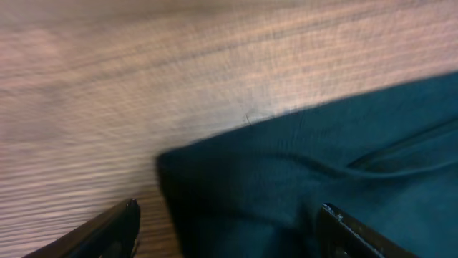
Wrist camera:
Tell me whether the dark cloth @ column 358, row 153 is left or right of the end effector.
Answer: Right.
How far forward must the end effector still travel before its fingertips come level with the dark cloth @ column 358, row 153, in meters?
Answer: Approximately 0.044 meters.
